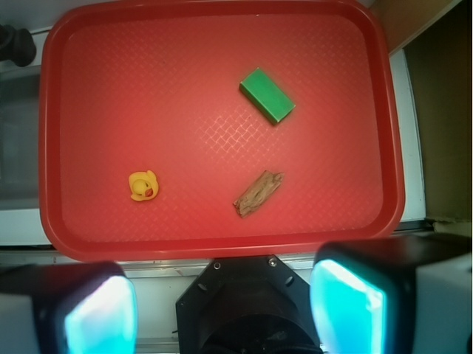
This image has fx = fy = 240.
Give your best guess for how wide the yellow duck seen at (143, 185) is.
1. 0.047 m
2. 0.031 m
2
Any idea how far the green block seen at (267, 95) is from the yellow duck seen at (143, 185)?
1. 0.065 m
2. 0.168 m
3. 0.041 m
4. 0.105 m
2
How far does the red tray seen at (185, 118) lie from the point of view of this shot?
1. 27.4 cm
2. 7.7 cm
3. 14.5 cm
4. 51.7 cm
1
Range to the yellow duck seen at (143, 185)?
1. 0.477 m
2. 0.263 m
2
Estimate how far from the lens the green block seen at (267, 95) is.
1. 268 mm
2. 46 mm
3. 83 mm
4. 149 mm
1
